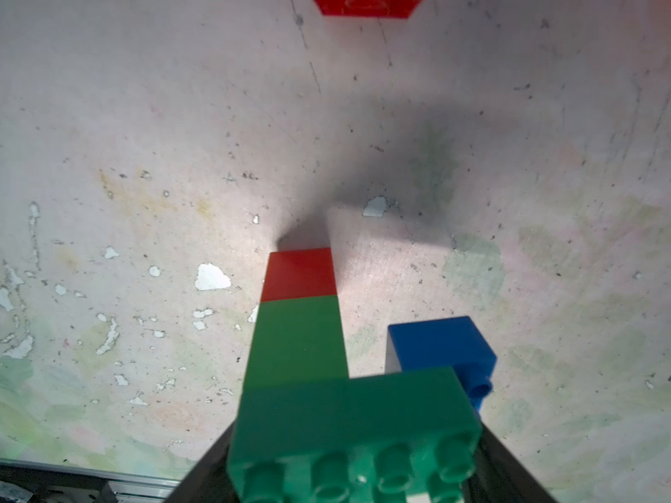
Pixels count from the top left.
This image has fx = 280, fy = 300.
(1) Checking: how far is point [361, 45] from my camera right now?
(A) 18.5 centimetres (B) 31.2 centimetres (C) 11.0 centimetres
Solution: (C) 11.0 centimetres
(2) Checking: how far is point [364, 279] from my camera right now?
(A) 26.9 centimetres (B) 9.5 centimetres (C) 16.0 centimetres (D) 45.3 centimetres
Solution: (C) 16.0 centimetres
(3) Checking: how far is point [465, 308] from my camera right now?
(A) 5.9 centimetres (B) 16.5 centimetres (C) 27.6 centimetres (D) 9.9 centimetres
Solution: (B) 16.5 centimetres
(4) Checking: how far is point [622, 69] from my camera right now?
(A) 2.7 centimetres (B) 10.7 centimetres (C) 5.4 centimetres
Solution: (B) 10.7 centimetres
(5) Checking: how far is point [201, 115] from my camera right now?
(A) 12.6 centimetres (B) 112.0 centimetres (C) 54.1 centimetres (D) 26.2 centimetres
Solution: (A) 12.6 centimetres
